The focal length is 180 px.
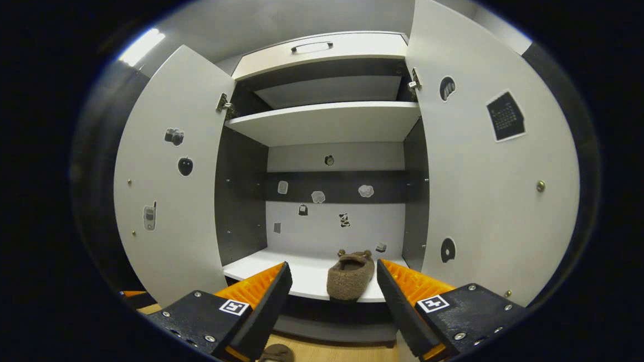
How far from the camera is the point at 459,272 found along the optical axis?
0.416ft

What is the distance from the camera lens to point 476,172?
0.410 ft

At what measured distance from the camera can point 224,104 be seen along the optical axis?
0.369 metres

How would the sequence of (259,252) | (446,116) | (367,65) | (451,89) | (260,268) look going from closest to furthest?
(451,89), (446,116), (367,65), (260,268), (259,252)

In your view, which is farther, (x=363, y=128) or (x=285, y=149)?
(x=285, y=149)

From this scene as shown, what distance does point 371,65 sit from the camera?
342 millimetres

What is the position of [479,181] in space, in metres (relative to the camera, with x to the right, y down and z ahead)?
(0.151, 0.001, 0.119)

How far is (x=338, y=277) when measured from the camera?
10.44 inches

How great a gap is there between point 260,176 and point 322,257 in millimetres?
382

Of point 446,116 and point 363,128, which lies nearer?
point 446,116

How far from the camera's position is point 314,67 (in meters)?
0.372

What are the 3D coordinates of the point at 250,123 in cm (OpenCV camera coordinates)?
(-18.5, -16.8, 40.7)

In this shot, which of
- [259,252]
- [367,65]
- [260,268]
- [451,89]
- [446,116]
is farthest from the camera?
[259,252]

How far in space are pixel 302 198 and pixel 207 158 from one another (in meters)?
0.354

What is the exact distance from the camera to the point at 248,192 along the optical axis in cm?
52.8

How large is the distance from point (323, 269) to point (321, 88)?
0.614 m

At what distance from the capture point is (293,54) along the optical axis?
1.174 ft

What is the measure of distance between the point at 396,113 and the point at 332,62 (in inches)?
8.62

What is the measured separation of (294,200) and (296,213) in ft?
0.169

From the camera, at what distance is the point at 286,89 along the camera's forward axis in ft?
1.602

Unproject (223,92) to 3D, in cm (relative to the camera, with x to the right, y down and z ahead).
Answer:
(-26.5, -26.2, 35.7)

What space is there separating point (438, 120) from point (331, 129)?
0.989 ft

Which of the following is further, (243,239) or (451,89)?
(243,239)
